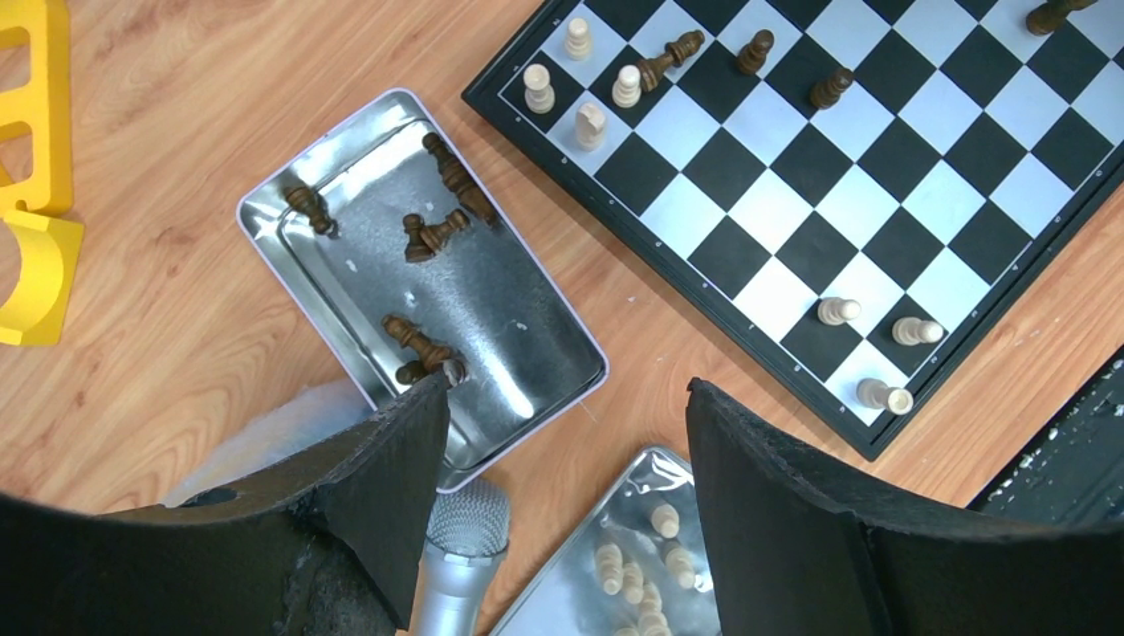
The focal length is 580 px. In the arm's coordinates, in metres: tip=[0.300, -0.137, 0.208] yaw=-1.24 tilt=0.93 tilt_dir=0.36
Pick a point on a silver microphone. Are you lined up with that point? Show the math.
Silver microphone: at (469, 517)
Where the gripper would land if lowered vertically: (578, 363)
Offset right in the image ≈ -0.055 m
Offset up in the image ≈ -0.081 m
Image right, in the arm's axes = (cos(yaw), sin(yaw)) = (cos(-1.24), sin(-1.24)) = (0.325, -0.946)
Image up, in the arm's axes = (-sin(yaw), cos(yaw)) = (0.946, 0.325)
Move = offset right × image right + offset up × image up = -0.055 × (0.325, -0.946) + (-0.081) × (0.946, 0.325) = (-0.095, 0.026) m
Goal = tip + move = (0.300, -0.137) + (-0.095, 0.026) = (0.205, -0.111) m
Length of the move = √((-0.095)² + 0.026²) = 0.098 m
Lined up (within 0.02 m)? 0.098 ≥ 0.02, so no
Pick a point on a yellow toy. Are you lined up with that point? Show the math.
Yellow toy: at (40, 251)
Where the gripper would land if lowered vertically: (578, 363)
Offset right in the image ≈ -0.315 m
Offset up in the image ≈ 0.061 m
Image right, in the arm's axes = (cos(yaw), sin(yaw)) = (cos(-1.24), sin(-1.24)) = (0.325, -0.946)
Image up, in the arm's axes = (-sin(yaw), cos(yaw)) = (0.946, 0.325)
Move = offset right × image right + offset up × image up = -0.315 × (0.325, -0.946) + 0.061 × (0.946, 0.325) = (-0.045, 0.318) m
Goal = tip + move = (0.300, -0.137) + (-0.045, 0.318) = (0.255, 0.181) m
Length of the move = √((-0.045)² + 0.318²) = 0.321 m
Lined up (within 0.02 m)? 0.321 ≥ 0.02, so no
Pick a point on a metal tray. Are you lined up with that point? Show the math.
Metal tray: at (485, 304)
Where the gripper would land if lowered vertically: (578, 363)
Offset right in the image ≈ -0.056 m
Offset up in the image ≈ 0.034 m
Image right, in the arm's axes = (cos(yaw), sin(yaw)) = (cos(-1.24), sin(-1.24)) = (0.325, -0.946)
Image up, in the arm's axes = (-sin(yaw), cos(yaw)) = (0.946, 0.325)
Move = offset right × image right + offset up × image up = -0.056 × (0.325, -0.946) + 0.034 × (0.946, 0.325) = (0.014, 0.064) m
Goal = tip + move = (0.300, -0.137) + (0.014, 0.064) = (0.314, -0.073) m
Length of the move = √(0.014² + 0.064²) = 0.066 m
Lined up (within 0.02 m)? 0.066 ≥ 0.02, so no
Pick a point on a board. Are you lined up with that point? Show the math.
Board: at (903, 199)
Where the gripper would land if lowered vertically: (578, 363)
Offset right in the image ≈ 0.185 m
Offset up in the image ≈ 0.097 m
Image right, in the arm's axes = (cos(yaw), sin(yaw)) = (cos(-1.24), sin(-1.24)) = (0.325, -0.946)
Image up, in the arm's axes = (-sin(yaw), cos(yaw)) = (0.946, 0.325)
Move = offset right × image right + offset up × image up = 0.185 × (0.325, -0.946) + 0.097 × (0.946, 0.325) = (0.152, -0.143) m
Goal = tip + move = (0.300, -0.137) + (0.152, -0.143) = (0.452, -0.280) m
Length of the move = √(0.152² + (-0.143)²) = 0.209 m
Lined up (within 0.02 m)? 0.209 ≥ 0.02, so no
